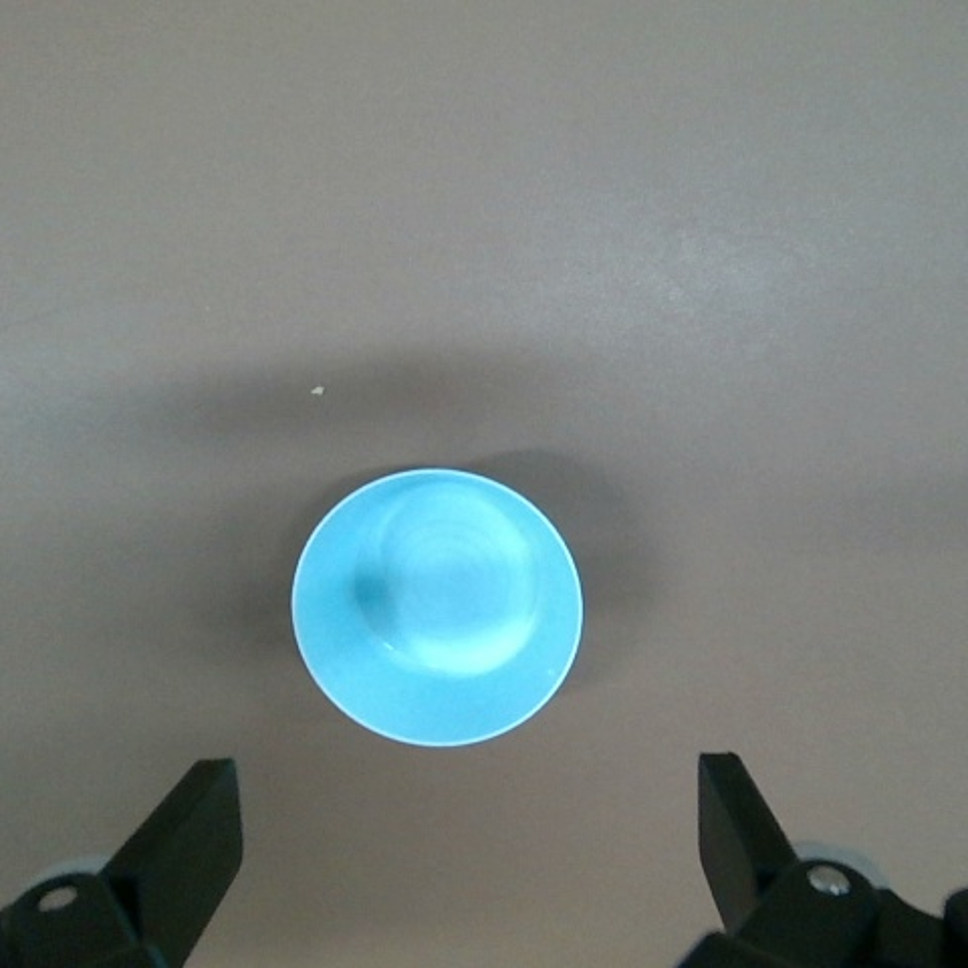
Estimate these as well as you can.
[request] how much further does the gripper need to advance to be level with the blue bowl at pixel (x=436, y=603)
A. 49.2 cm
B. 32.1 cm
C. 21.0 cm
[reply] C.
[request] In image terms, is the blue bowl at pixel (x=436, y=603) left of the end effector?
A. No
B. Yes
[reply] B.
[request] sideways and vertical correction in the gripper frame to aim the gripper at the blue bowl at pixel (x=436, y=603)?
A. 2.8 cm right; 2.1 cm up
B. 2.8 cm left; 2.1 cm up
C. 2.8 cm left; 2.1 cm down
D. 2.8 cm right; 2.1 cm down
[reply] C.
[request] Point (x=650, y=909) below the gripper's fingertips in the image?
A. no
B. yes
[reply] B.
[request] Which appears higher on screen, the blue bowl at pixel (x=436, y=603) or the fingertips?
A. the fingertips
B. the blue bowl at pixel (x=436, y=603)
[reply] B.
